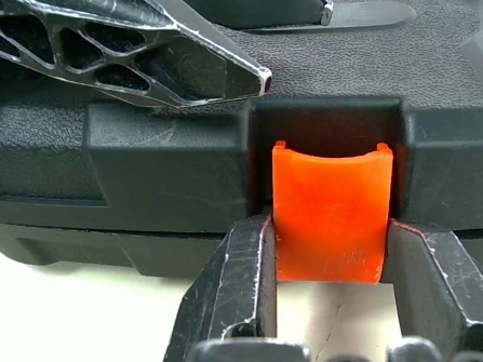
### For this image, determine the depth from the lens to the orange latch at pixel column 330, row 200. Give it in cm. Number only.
10.0

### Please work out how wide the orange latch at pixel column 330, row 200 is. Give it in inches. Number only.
1.1

